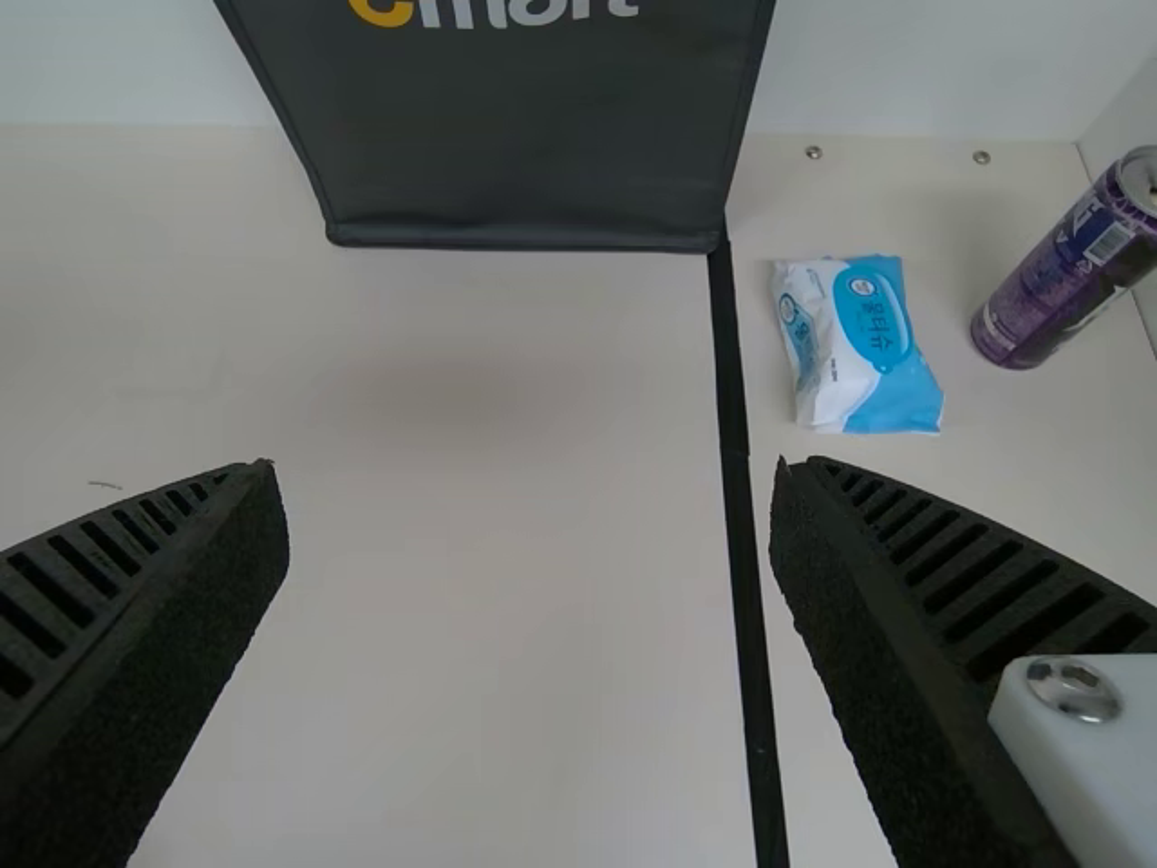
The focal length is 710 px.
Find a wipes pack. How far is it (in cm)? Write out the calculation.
Pixel: (865, 380)
Edges: (841, 260), (874, 430)
Size in the image = sqrt((874 - 841)^2 + (430 - 260)^2) = 173 px
True size: about 11.7 cm
Depth = focal length * true size / size in the image = 710 * 11.7 / 173 = 48.0 cm
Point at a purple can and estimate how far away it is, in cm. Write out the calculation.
Pixel: (1098, 252)
Edges: (1050, 233), (1118, 296)
Size in the image = sqrt((1118 - 1050)^2 + (296 - 233)^2) = 93 px
True size: about 5.3 cm
Depth = focal length * true size / size in the image = 710 * 5.3 / 93 = 40.5 cm
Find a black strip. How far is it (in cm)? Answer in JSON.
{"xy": [769, 823], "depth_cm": 38.1}
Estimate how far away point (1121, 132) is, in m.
0.558
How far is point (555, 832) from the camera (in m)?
0.378
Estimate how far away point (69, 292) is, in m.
0.520
